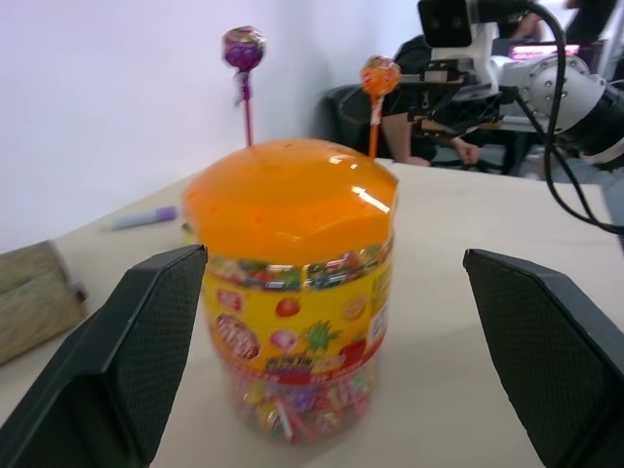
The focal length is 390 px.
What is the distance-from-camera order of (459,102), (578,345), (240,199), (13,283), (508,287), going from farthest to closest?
(13,283), (459,102), (240,199), (508,287), (578,345)

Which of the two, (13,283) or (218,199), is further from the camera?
(13,283)

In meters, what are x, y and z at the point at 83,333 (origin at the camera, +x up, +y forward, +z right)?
(-0.016, 0.062, -0.037)

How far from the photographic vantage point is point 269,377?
21.4 cm

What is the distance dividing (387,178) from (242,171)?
3.11 inches

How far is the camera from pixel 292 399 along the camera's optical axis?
224 millimetres

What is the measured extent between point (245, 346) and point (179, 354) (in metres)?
0.132

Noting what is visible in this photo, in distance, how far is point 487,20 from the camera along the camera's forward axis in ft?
0.900

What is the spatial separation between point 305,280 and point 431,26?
0.223 meters

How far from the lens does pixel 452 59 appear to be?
29.3cm

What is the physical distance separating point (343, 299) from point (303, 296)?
0.021 metres

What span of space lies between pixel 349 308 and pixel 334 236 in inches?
1.67

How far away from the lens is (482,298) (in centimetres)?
9.5

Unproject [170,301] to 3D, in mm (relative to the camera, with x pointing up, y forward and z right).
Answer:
(-13, 76, -28)

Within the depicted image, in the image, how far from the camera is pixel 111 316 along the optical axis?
0.064 metres

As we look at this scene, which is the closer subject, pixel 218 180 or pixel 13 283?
pixel 218 180

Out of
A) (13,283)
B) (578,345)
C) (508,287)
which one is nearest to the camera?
(578,345)

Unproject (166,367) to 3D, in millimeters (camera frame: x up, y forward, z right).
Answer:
(-25, 73, -28)

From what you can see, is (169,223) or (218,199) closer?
(218,199)

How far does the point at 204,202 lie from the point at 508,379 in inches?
6.05

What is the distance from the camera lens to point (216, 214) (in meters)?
0.184

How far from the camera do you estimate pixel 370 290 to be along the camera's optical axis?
8.02 inches

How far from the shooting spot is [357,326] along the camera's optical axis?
0.207 m
